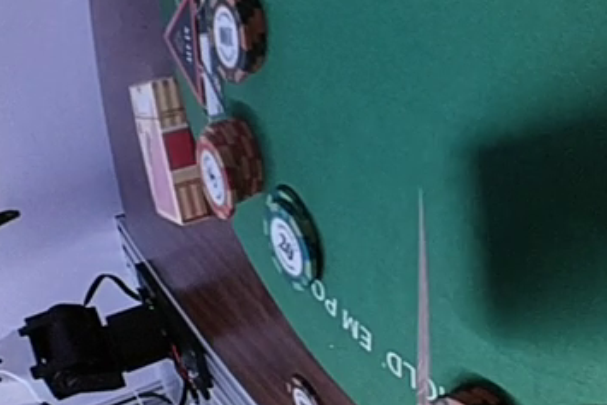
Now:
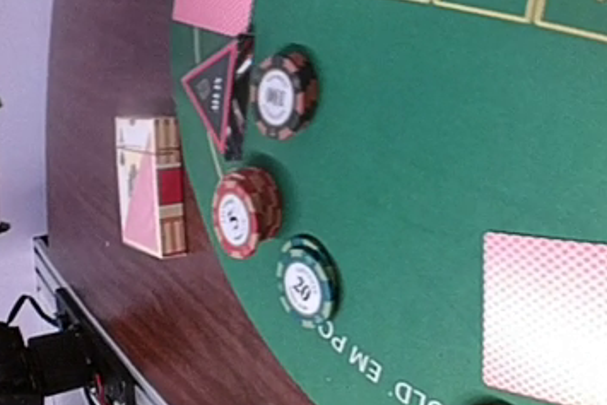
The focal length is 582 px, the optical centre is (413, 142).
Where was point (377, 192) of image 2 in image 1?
[329, 127]
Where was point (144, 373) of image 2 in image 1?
[210, 341]
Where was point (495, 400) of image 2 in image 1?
[481, 380]
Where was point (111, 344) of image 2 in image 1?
[183, 314]
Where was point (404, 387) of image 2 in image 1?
[394, 357]
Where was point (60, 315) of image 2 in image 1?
[141, 289]
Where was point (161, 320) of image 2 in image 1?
[207, 287]
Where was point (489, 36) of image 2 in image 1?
out of view
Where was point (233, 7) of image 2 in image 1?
out of view
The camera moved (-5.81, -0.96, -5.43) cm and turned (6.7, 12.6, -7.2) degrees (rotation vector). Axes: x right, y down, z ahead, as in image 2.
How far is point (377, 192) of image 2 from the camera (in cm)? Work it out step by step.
Same point in image 1: (329, 127)
Lens distortion: small
Without the rotation = (329, 127) rotated by (-6.7, -12.6, 7.2) degrees = (190, 177)
Shift in x = 190 - 377 = -187 px
Pixels from centre = 190 - 413 = -223 px
Depth = (focal length * move right - pixels from centre * move ahead) / shift = (582 * (-5.81) - (-223) * (-5.43)) / (-187) = (-3381.42 - 1210.89) / (-187) = -4592.31 / (-187) = 24.6 cm
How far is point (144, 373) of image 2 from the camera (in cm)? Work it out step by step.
Same point in image 1: (210, 341)
Lens distortion: too large to triangulate
Depth by eye ≈ 43.5 cm
